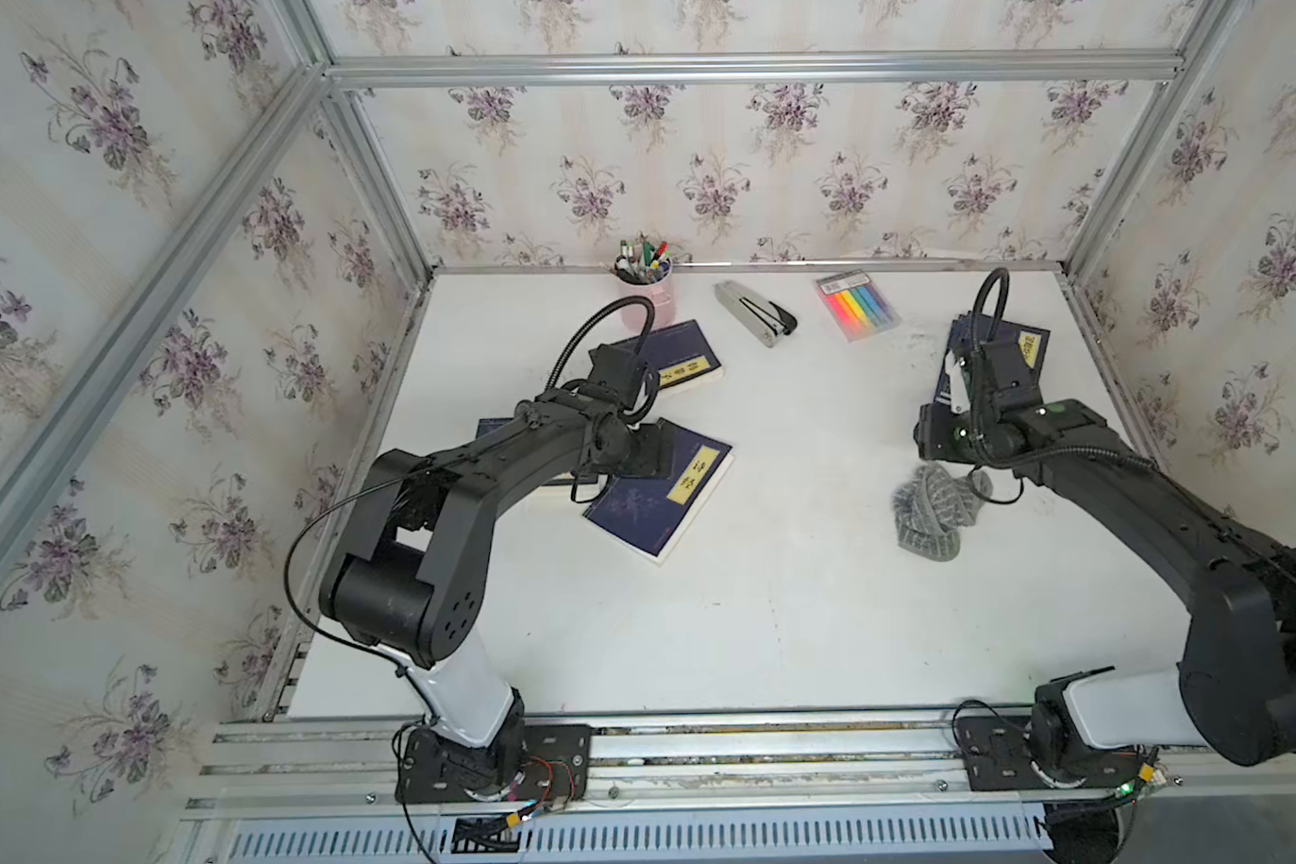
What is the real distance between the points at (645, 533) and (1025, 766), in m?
0.503
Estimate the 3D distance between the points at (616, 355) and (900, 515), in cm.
43.9
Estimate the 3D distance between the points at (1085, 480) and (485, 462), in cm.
48.6
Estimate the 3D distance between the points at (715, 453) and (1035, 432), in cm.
46.6
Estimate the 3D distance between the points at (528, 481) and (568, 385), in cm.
20.1
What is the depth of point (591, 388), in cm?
76.7
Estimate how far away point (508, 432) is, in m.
0.587
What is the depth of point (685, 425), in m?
1.026
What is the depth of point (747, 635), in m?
0.841
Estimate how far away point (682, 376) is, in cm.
106.5
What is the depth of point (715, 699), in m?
0.793
